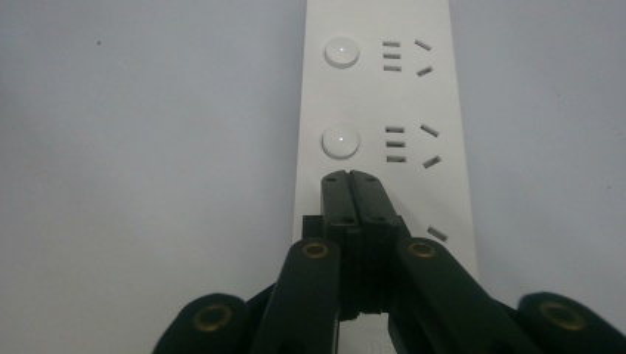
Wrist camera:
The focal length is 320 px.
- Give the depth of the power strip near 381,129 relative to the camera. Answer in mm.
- I'd estimate 137 mm.
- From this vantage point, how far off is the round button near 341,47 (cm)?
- Looks like 15 cm.
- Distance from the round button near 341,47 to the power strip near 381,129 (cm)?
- roughly 4 cm
